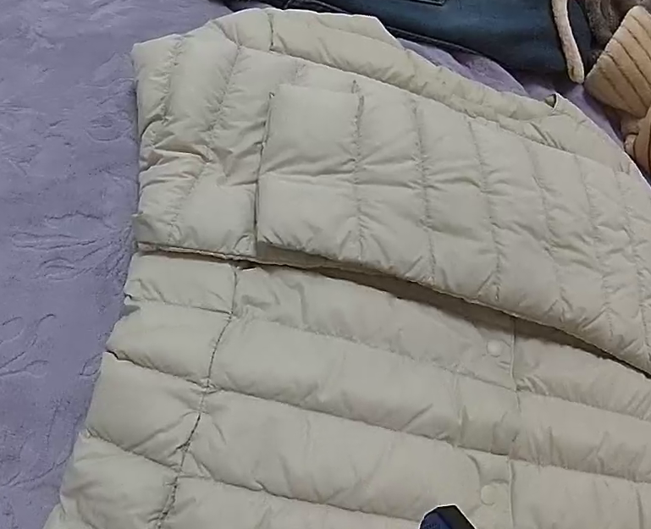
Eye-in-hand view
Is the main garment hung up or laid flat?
Laid flat

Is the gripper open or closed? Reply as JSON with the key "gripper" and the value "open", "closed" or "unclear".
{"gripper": "unclear"}

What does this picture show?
A cream quilted puffer garment lies on a purple patterned cover, with parts of other clothes, including something denim-blue and a tan ribbed knit, along the top edge.

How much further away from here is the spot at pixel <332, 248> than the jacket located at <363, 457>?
4.3 cm

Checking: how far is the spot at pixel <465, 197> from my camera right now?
30.8 cm

